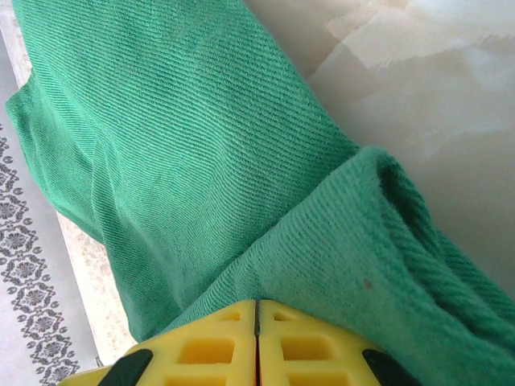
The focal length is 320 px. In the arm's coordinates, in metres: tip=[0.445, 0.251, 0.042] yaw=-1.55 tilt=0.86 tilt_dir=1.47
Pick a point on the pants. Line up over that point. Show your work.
Pants: pixel (201, 161)
Spot straight below the gripper: (324, 275)
Error right in the picture ≈ -0.039 m
Error up in the picture ≈ 0.038 m
Picture right, in the arm's axes = (cos(yaw), sin(yaw)) = (cos(-1.55), sin(-1.55)) = (0.021, -1.000)
Picture up, in the arm's axes = (-sin(yaw), cos(yaw)) = (1.000, 0.021)
Move = error right × picture right + error up × picture up = -0.039 × (0.021, -1.000) + 0.038 × (1.000, 0.021) = (0.037, 0.040) m
Target = tip + move = (0.445, 0.251) + (0.037, 0.040) = (0.482, 0.291) m
Distance to move = √(0.037² + 0.040²) = 0.054 m
Lined up to begin with (within 0.02 m)? 0.054 ≥ 0.02, so no
